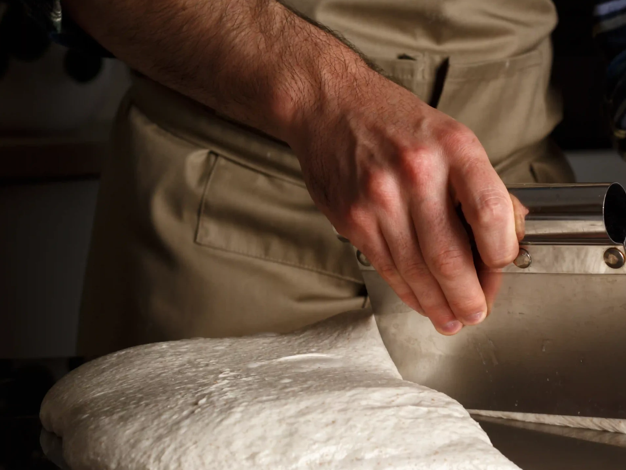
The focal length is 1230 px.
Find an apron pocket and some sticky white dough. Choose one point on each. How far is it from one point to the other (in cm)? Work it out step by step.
Apron pocket: at (269, 221), depth: about 81.9 cm
Sticky white dough: at (265, 415), depth: about 58.0 cm
Offset across the image: about 10.4 cm
Depth offset = 81.9 - 58.0 = 23.9 cm
Distance = sqrt(offset across the image^2 + depth offset^2) = sqrt(10.4^2 + 23.9^2) = 26.1 cm
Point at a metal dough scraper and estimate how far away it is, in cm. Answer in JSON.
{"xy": [540, 317], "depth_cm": 64.4}
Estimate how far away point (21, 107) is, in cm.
116.5
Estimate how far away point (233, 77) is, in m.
0.69
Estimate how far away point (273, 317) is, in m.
0.83
